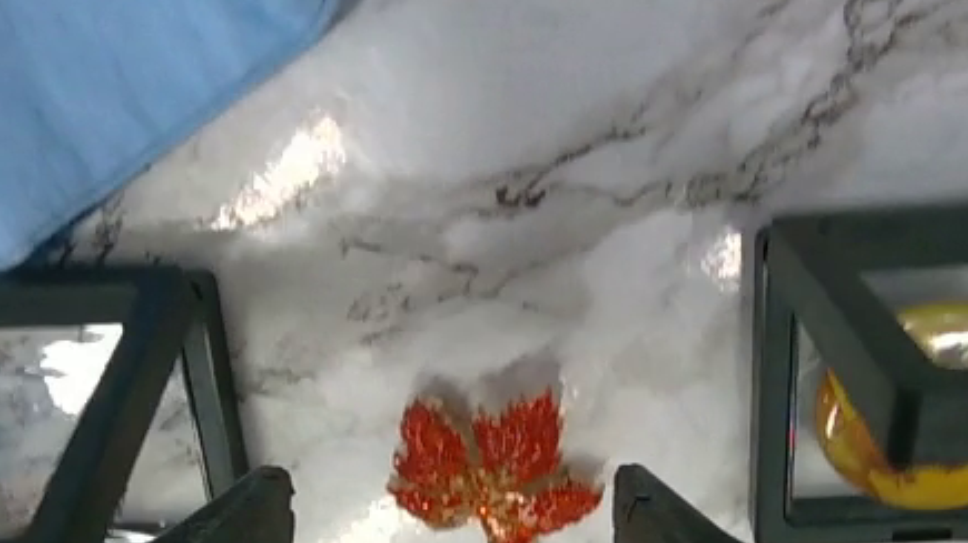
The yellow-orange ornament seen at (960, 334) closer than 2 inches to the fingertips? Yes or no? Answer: No.
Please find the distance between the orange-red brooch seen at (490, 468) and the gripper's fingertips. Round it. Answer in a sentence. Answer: The gap between the jaw tips and the orange-red brooch seen at (490, 468) is about 4 centimetres.
